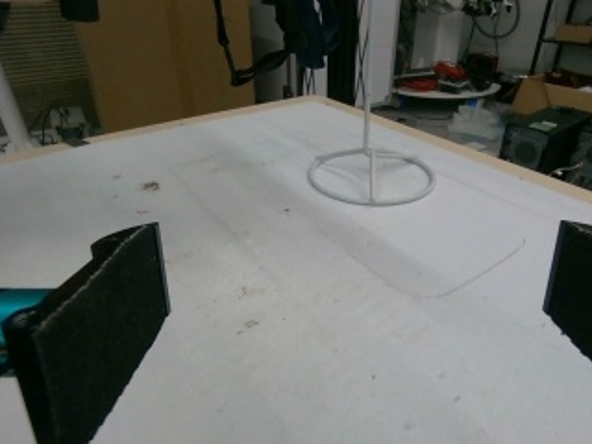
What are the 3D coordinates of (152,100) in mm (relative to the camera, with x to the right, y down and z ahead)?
(-592, -503, 1687)

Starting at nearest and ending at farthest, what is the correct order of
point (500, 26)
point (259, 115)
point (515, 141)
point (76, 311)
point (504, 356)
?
point (76, 311)
point (504, 356)
point (259, 115)
point (515, 141)
point (500, 26)

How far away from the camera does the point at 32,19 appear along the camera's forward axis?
199.2 centimetres

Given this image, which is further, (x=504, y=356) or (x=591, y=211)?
(x=591, y=211)

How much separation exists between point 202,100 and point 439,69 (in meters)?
1.794

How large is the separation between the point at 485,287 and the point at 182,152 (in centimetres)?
38.9

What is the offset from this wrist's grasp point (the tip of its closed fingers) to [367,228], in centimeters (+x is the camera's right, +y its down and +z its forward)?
(4.9, -0.1, 24.0)

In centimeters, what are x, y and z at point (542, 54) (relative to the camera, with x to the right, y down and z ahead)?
(173.3, -117.6, 272.7)

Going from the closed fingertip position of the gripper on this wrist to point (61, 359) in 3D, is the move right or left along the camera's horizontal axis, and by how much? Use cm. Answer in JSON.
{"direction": "left", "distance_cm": 4.7}

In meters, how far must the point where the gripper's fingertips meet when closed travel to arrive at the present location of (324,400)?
0.133

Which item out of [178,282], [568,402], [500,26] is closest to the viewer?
[568,402]

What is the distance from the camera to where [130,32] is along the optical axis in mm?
1532

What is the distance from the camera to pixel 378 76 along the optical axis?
2.368 meters

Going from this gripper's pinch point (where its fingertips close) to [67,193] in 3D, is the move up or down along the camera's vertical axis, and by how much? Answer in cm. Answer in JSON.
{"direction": "up", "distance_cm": 3.6}

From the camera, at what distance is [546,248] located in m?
0.318

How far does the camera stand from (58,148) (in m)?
0.543

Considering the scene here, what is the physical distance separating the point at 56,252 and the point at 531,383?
1.162 feet

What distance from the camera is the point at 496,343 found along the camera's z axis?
0.782ft

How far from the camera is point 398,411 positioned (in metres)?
0.205

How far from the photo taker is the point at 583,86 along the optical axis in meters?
2.214

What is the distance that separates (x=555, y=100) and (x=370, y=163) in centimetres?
230.0

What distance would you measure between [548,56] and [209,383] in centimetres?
331.2

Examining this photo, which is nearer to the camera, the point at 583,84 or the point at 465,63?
the point at 583,84

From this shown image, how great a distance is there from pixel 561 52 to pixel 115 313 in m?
3.331

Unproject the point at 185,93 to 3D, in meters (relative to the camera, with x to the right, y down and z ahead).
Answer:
(-0.473, -0.555, 1.751)

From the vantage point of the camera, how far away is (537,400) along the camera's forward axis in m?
0.205

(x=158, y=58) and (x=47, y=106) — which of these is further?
(x=47, y=106)
